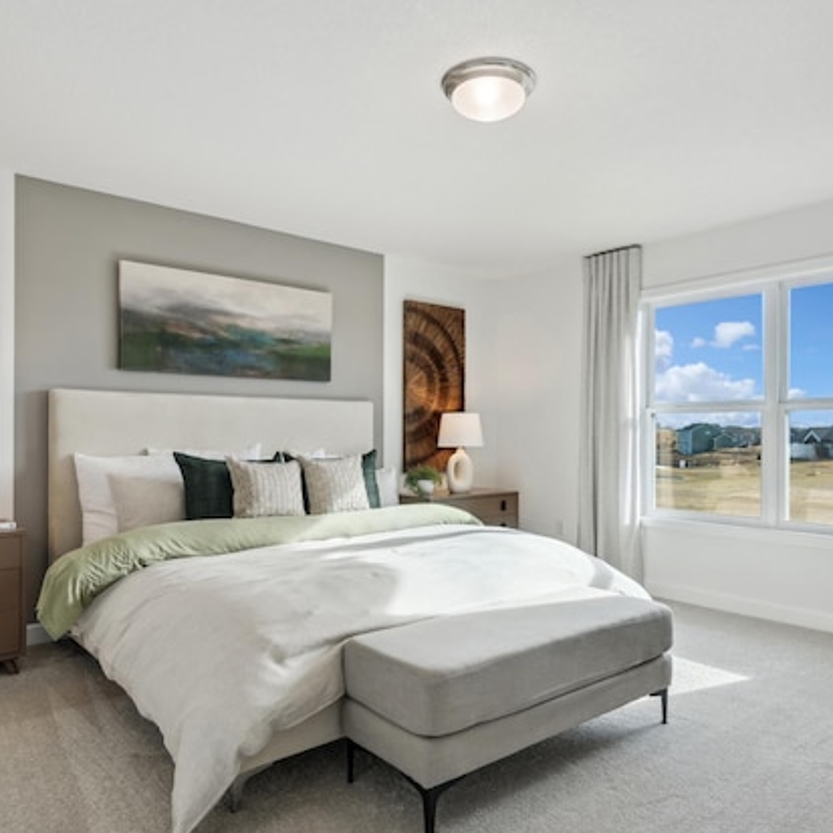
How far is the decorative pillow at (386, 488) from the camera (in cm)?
463.7
